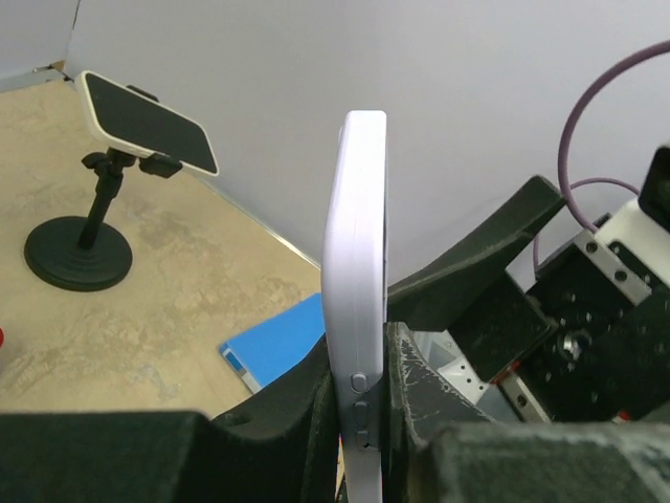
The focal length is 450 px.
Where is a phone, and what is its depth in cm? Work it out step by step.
Position in the image: (135, 125)
Endpoints: (82, 100), (216, 161)
Size in the image = sqrt((216 - 82)**2 + (161 - 100)**2) = 147 px
Real size ~ 14.7 cm
Depth = focal length * real size / size in the image = 450 * 14.7 / 147 = 45.0 cm
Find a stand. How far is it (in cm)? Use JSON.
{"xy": [80, 256], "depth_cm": 54.6}
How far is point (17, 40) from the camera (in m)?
0.67
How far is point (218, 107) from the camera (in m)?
0.77
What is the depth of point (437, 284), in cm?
21.8
